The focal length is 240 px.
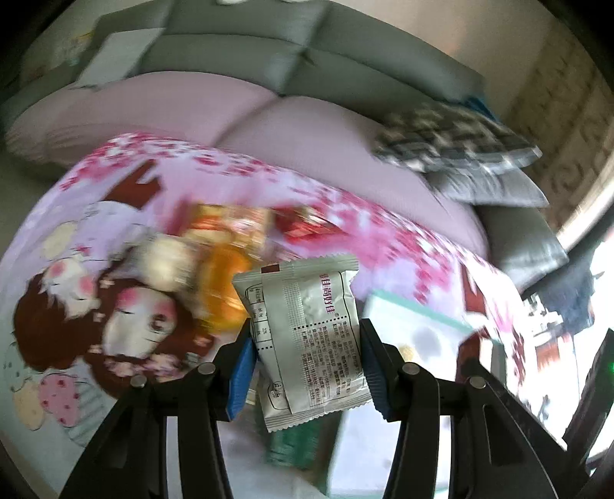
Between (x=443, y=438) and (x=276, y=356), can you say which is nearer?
(x=276, y=356)

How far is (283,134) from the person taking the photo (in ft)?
1.527

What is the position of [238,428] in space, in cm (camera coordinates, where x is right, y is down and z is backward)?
(-6.1, 15.0, -17.1)

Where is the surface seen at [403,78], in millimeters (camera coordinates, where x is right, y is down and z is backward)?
(392, -745, -669)

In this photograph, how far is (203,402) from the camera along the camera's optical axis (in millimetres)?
59

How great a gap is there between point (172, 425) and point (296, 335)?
0.561 feet

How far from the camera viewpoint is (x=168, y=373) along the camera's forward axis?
0.178 meters

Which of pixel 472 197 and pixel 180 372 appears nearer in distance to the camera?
pixel 180 372

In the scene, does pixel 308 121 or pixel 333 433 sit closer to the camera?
pixel 333 433

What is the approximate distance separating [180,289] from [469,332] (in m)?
0.390

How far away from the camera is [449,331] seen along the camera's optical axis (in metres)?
0.292

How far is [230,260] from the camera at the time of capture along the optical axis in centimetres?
21.2

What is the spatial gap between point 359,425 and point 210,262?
0.729 ft

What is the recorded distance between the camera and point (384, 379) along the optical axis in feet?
0.238

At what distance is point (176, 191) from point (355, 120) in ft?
1.974

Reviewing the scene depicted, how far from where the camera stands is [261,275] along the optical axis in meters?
0.112

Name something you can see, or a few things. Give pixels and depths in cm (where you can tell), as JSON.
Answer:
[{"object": "table", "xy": [69, 307]}, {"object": "biscuit packet", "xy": [307, 338], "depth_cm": 10.1}]

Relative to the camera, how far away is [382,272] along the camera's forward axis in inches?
12.73
